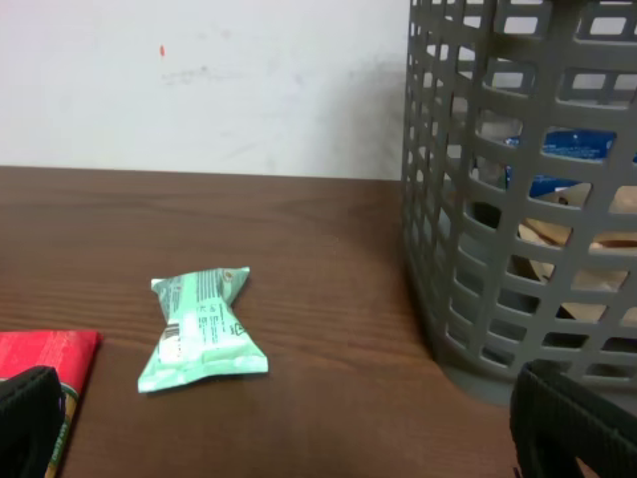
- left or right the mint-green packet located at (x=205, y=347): left
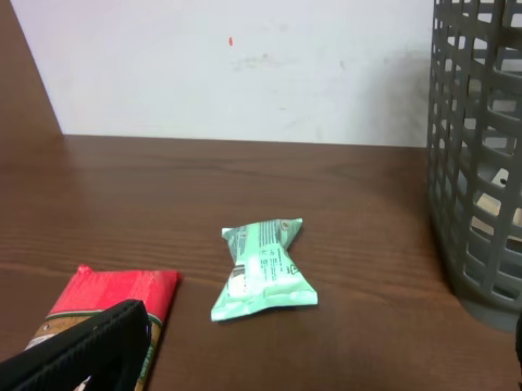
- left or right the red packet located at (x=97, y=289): left
